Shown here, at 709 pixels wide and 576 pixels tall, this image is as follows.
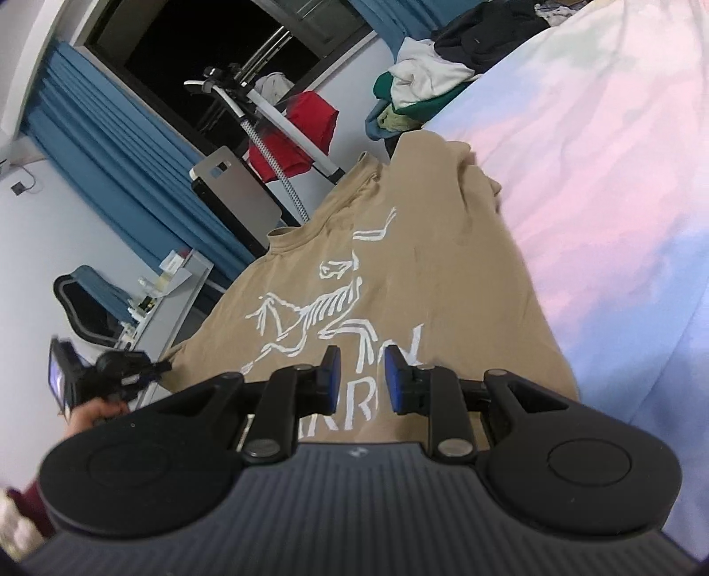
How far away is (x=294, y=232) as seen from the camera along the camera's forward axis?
0.490 meters

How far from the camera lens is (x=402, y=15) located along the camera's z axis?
3.656 ft

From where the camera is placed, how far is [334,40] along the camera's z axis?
134.7 centimetres

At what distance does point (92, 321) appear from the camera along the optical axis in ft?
4.174

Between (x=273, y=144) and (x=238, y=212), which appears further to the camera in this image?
(x=273, y=144)

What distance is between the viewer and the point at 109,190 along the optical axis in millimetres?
1543

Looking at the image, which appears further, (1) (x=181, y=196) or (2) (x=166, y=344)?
(1) (x=181, y=196)

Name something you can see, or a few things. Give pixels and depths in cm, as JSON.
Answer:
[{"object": "bed", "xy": [598, 177], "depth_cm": 18.7}]

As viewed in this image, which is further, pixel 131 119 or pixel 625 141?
pixel 131 119

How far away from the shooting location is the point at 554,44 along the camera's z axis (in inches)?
13.09

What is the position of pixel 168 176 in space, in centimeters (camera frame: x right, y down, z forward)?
(-105.7, -55.5, 154.3)

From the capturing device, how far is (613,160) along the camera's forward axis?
0.601 feet

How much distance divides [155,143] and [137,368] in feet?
5.246

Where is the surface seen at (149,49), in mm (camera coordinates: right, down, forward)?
(-1267, -1367, 1318)

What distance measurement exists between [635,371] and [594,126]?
22.2cm

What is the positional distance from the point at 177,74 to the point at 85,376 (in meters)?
1.947

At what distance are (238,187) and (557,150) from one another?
100.7 centimetres

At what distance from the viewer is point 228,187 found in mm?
968
